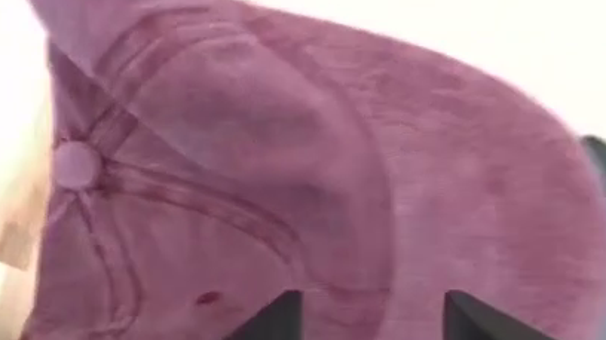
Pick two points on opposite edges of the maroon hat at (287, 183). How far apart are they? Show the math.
Physical size ≈ 17.9 cm
Endpoints: (52, 183), (603, 185)
Size in the image = √((603 − 52)² + (185 − 183)²) = 551 px
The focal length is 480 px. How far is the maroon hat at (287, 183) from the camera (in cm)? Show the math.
Depth = focal length × physical size / size in the image = 480 × 17.9 / 551 = 15.6 cm
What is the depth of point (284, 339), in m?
0.08
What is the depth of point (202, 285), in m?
0.16
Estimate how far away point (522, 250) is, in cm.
16.1
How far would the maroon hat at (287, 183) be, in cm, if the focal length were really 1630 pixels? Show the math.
Depth = focal length × physical size / size in the image = 1630 × 17.9 / 551 = 53.0 cm
